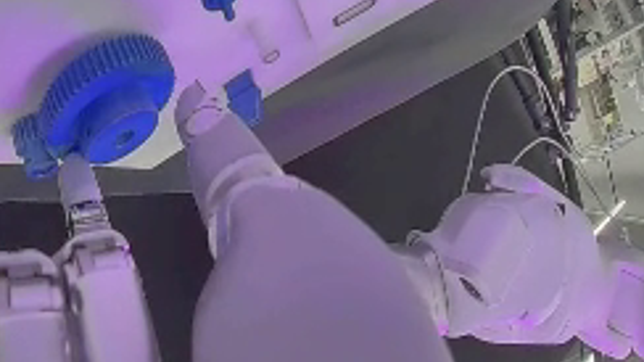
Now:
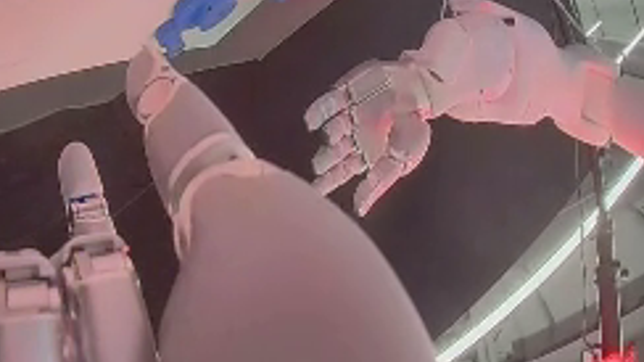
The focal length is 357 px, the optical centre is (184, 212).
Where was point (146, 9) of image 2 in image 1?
out of view
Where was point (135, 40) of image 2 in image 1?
out of view
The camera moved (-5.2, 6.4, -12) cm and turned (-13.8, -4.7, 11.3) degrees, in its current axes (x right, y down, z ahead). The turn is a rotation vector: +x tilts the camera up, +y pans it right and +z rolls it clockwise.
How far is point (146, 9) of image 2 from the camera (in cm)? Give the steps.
Same point in image 1: out of view, so can't triangulate
Estimated depth: about 23.0 cm
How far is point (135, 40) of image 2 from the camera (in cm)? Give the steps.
Same point in image 1: out of view, so can't triangulate
Estimated depth: about 26.8 cm
